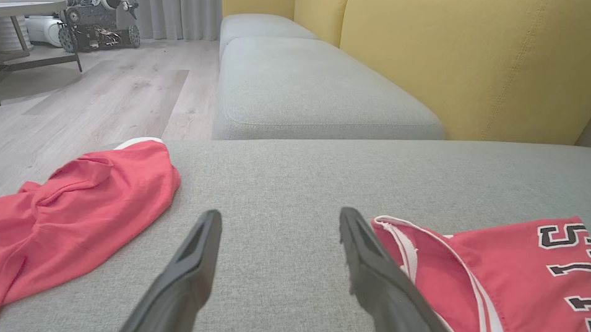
* **distance camera to pixel <478, 55>:** 73.4 centimetres.
* **d(pixel <78, 279>, pixel <478, 55>):** 86.2 centimetres.
* **depth order pixel <580, 37> vs pixel <190, 135> - farther:** Pixel <190, 135>.
* **lens-to-pixel <439, 212> distance:** 34.5 centimetres.
